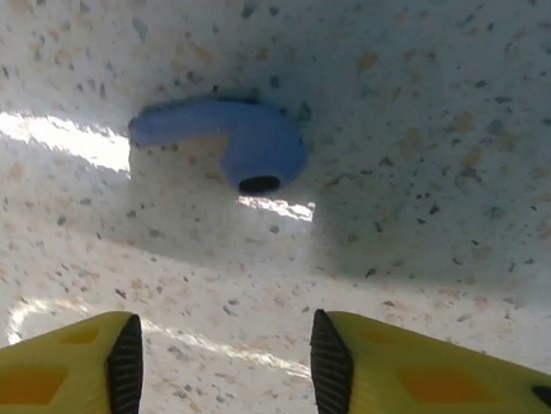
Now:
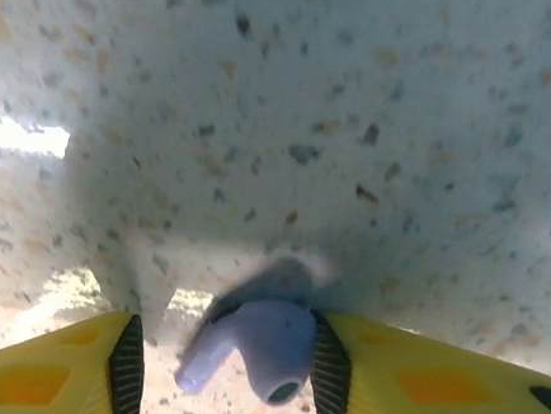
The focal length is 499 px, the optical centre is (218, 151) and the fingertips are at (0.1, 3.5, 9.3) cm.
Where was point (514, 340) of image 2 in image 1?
[490, 142]
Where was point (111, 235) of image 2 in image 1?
out of view
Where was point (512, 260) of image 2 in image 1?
[490, 35]
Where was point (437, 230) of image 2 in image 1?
out of view
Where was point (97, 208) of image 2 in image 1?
out of view
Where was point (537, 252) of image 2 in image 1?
[515, 24]
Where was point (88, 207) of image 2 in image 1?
out of view
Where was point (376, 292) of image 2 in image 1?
[352, 71]
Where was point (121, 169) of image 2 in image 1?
out of view
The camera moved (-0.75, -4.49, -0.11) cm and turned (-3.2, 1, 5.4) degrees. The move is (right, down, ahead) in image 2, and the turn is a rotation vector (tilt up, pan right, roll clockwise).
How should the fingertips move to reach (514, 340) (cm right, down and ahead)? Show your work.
Match in image 1: (490, 142)
Lens distortion: small
With the camera's turn undone = (490, 142) rotated by (3.2, -1, -5.4) degrees = (477, 89)
Parallax in y = 89 - 340 = -251 px
Pixels from centre = 89 - 151 = -62 px
Depth = (focal length * move down - pixels from centre * move ahead) / parallax = (499 * (-4.49) - (-62) * (-0.11)) / (-251) = (-2240.51 - 6.82) / (-251) = -2247.33 / (-251) = 9.0 cm
Right of the camera = (x - centre x) * depth / focal length = (514 - 218) * 9.0 / 499 = 5.3 cm
Down from the camera = (y - centre y) * depth / focal length = (340 - 151) * 9.0 / 499 = 3.4 cm
Offset = (right, down, depth) - fingertips = (5.3, 3.4, 9.0) - (0.1, 3.5, 9.3) = (5.2, -0.1, -0.3) cm
Would the fingertips close on that exact spot? no
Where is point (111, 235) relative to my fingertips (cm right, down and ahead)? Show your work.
Match in image 1: out of view, so can't triangulate
Estimated depth ~ 8.5 cm
Right of the camera = (x - centre x) * depth / focal length = (111 - 218) * 8.5 / 499 = -1.8 cm
Down from the camera = (y - centre y) * depth / focal length = (235 - 151) * 8.5 / 499 = 1.4 cm
Offset = (right, down, depth) - fingertips = (-1.8, 1.4, 8.5) - (0.1, 3.5, 9.3) = (-1.9, -2.1, -0.8) cm
Would the fingertips close on that exact spot? no
